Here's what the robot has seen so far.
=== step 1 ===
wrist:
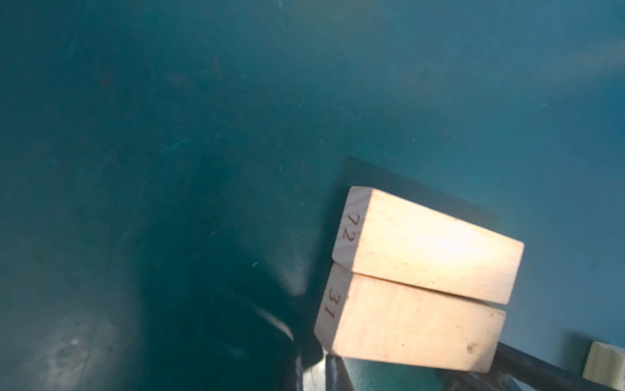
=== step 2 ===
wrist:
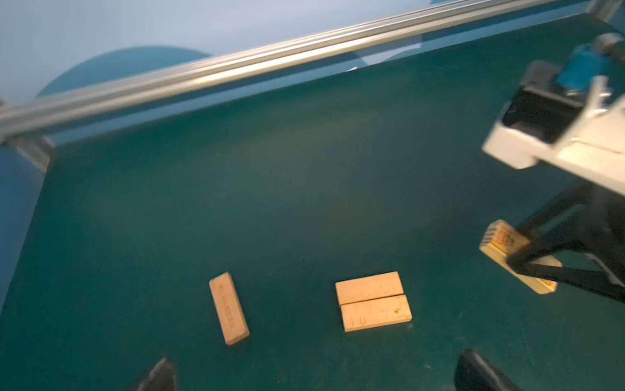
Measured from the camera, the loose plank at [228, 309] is 32.0 centimeters away.
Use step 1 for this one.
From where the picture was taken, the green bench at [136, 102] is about 7.3 centimeters away.
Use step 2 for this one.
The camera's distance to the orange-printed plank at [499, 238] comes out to 22.9 centimeters.
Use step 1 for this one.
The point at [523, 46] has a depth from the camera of 12.0 centimeters.
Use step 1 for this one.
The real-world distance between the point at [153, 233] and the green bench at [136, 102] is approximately 3.2 centimeters.
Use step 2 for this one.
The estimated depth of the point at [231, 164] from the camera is 46.0 centimeters.
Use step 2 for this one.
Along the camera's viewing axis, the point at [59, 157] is 50.1 centimeters out.
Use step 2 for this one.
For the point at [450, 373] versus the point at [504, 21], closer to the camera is the point at [450, 373].
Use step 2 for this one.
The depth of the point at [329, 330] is 31.3 centimeters.
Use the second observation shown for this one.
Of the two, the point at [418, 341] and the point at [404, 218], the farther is the point at [404, 218].
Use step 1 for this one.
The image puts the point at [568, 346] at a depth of 15.4 centimeters.
